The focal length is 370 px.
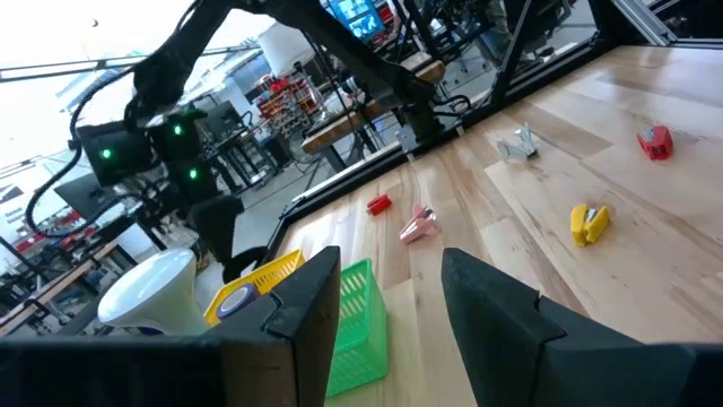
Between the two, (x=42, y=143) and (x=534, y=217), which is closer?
(x=534, y=217)

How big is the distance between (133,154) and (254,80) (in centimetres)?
430.4

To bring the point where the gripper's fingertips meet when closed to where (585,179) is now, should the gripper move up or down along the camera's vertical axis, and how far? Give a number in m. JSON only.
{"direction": "up", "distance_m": 0.050}

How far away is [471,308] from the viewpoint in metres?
0.086

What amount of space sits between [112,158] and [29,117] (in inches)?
187.39

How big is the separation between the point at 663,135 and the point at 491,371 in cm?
41.1

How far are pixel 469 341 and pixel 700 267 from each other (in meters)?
0.266

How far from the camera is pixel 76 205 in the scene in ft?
11.202

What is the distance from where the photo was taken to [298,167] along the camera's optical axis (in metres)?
4.561

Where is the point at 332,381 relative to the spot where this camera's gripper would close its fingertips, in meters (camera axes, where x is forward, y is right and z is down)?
(0.210, -0.038, 0.134)

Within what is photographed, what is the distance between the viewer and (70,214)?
3460 millimetres

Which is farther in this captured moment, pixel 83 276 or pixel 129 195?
pixel 83 276

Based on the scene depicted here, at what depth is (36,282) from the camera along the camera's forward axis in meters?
3.144

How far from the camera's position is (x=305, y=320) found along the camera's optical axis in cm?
6.4

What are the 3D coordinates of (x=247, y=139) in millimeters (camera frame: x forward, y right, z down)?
(4406, -1404, -814)

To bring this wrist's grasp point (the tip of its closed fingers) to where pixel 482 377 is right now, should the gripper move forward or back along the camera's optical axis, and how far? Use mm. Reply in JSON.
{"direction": "back", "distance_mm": 28}

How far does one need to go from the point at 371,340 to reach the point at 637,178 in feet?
1.002

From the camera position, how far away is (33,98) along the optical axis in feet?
12.575

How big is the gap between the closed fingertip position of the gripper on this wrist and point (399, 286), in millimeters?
325

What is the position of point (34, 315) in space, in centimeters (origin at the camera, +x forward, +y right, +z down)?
(291.8, -266.0, 87.7)

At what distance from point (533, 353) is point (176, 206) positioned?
1.645 feet

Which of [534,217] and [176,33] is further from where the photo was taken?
[176,33]

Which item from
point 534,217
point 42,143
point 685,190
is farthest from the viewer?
point 42,143

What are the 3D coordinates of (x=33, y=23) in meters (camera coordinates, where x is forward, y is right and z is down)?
(3.630, -3.312, -1.839)

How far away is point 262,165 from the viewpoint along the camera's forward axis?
449.3 cm

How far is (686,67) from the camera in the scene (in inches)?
19.10

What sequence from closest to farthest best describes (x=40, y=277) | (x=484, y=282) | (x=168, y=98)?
(x=484, y=282) → (x=168, y=98) → (x=40, y=277)
